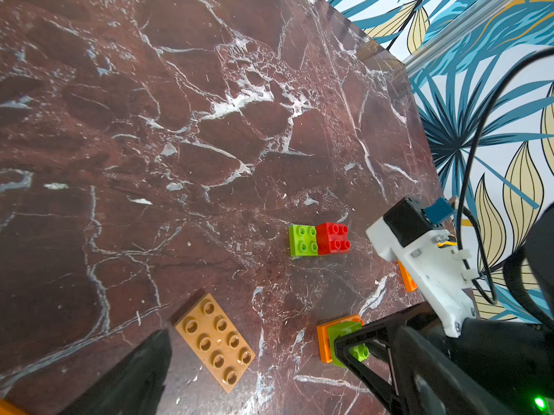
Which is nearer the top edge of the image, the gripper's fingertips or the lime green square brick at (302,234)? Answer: The lime green square brick at (302,234).
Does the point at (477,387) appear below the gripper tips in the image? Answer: Yes.
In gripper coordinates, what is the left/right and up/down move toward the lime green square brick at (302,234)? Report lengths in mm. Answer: Right: 23 mm and down: 53 mm.
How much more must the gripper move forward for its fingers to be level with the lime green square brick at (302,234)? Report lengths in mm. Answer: 153 mm.
